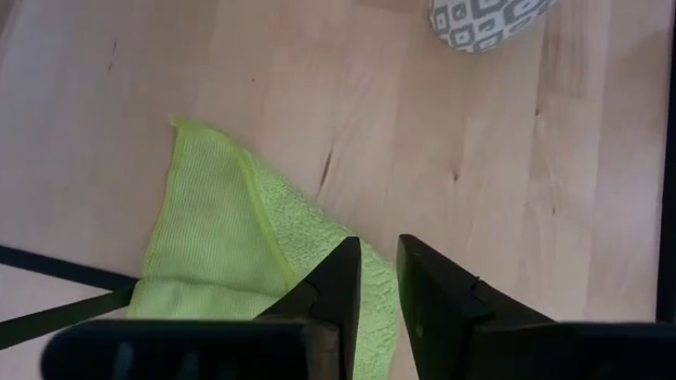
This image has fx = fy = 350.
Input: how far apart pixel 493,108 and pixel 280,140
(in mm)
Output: Roughly 150 mm.
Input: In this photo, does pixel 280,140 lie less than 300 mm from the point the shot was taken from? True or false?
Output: True
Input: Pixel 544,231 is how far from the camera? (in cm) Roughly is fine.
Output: Roughly 23 cm.
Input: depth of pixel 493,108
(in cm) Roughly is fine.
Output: Roughly 24 cm.
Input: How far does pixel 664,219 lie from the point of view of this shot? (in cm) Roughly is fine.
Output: Around 23 cm.
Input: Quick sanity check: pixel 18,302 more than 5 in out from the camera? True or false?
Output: True
